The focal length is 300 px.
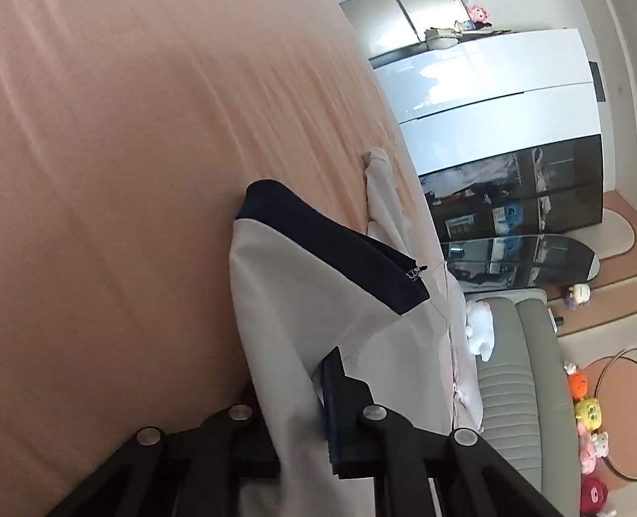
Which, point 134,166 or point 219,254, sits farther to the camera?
point 219,254

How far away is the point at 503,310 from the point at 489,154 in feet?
3.36

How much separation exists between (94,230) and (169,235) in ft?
0.09

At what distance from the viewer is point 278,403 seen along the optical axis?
3.06 inches

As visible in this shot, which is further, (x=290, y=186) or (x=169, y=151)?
(x=290, y=186)

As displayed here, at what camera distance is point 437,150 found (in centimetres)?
180.8

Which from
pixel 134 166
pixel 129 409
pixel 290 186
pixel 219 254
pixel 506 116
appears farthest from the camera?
pixel 506 116

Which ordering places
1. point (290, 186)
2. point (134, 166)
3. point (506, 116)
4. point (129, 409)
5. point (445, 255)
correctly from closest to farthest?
point (129, 409) → point (134, 166) → point (290, 186) → point (506, 116) → point (445, 255)

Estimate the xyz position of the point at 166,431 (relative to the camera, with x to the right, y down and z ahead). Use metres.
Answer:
(-0.041, 0.047, 0.065)

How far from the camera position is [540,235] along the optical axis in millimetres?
1955

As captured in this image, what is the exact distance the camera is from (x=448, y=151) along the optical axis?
179.4cm

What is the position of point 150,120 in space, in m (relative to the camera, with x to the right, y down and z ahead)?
(-0.058, -0.050, 0.086)

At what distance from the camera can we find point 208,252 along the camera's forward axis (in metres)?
0.10

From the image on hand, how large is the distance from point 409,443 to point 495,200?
2.32m

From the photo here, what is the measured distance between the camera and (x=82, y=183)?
0.198ft

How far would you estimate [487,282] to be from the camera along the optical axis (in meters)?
2.31

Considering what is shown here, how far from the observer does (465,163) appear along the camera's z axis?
1826mm

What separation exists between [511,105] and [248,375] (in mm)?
2120

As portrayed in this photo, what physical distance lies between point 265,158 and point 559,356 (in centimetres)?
172.6

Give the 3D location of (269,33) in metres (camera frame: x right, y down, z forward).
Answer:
(-0.039, -0.194, 0.204)

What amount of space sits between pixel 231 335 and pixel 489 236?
8.014 feet

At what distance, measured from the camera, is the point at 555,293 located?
153.5cm

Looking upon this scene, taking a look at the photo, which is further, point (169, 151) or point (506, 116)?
point (506, 116)
